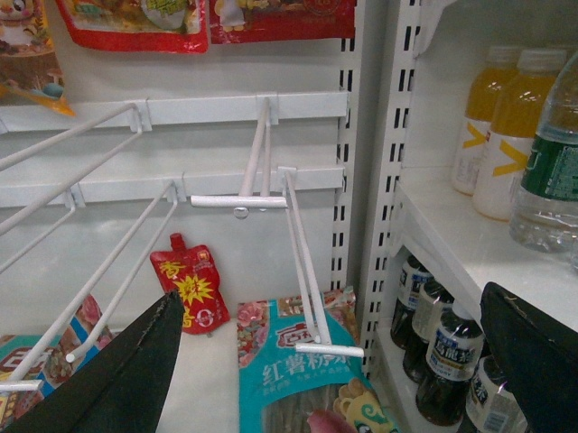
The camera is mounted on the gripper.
fingertip distance (the teal noodle packet near (293, 391)): 40.5 cm
